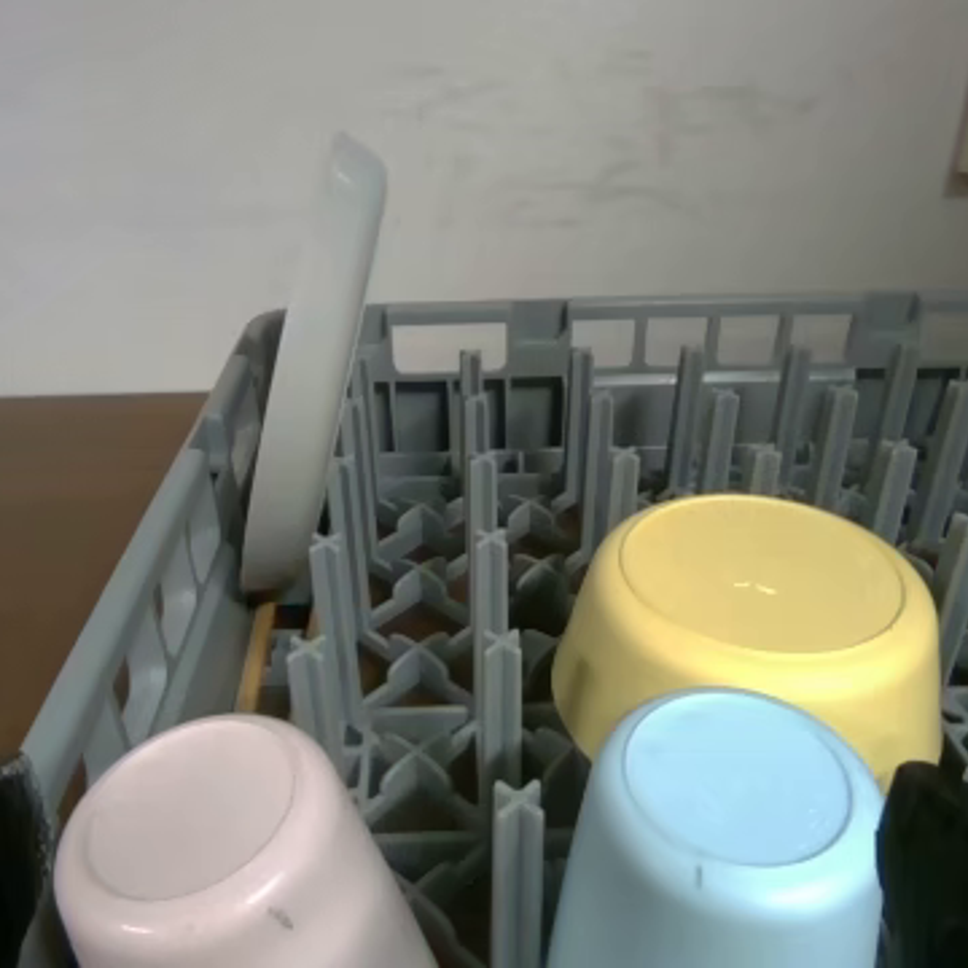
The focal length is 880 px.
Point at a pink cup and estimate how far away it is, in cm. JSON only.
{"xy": [224, 872], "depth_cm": 16.1}
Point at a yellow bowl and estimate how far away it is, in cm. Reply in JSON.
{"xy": [748, 592], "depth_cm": 24.9}
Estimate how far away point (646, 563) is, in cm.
26.1
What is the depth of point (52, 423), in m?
0.593
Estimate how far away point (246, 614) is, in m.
0.360
